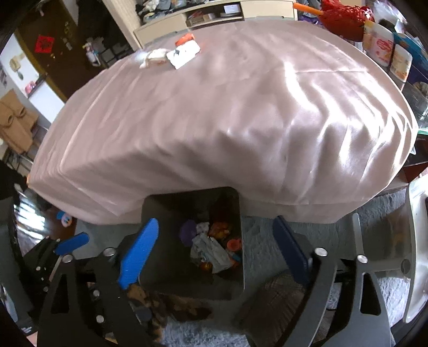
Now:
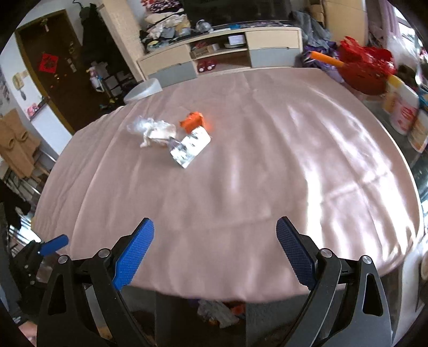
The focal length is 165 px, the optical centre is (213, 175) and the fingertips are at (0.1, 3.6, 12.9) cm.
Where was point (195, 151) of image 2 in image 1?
[187, 56]
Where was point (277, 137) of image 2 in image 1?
[257, 45]
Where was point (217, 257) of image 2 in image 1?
[201, 103]
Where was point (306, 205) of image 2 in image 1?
[282, 71]
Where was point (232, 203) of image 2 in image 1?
[216, 75]
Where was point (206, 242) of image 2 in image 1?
[192, 97]
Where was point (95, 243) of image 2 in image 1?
[84, 146]
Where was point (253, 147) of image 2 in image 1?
[236, 51]
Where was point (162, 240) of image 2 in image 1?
[150, 110]
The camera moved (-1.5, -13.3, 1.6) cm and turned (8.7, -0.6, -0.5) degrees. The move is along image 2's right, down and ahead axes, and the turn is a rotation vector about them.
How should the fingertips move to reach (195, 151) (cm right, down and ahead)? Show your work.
Match in image 1: (187, 56)
Lens distortion: too large to triangulate
Estimated depth ≈ 23.8 cm
Right of the camera = (x − centre x) × depth ÷ focal length = (195 − 213) × 23.8 ÷ 165 = -2.6 cm
Down from the camera = (y − centre y) × depth ÷ focal length = (151 − 175) × 23.8 ÷ 165 = -3.5 cm
From the fingertips = (right, down, depth) − fingertips = (-2.6, -3.5, 23.8) − (0.1, 3.6, 12.9) = (-2.7, -7.1, 10.9) cm
Would the fingertips close on that exact spot? no
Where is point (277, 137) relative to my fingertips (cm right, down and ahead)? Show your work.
Match in image 1: (257, 45)
Lens distortion: too large to triangulate
Estimated depth ≈ 22.7 cm
Right of the camera ≈ 9.5 cm
Down from the camera ≈ -5.7 cm
From the fingertips = (right, down, depth) − fingertips = (9.5, -5.7, 22.7) − (0.1, 3.6, 12.9) = (9.4, -9.3, 9.8) cm
Would the fingertips close on that exact spot? no
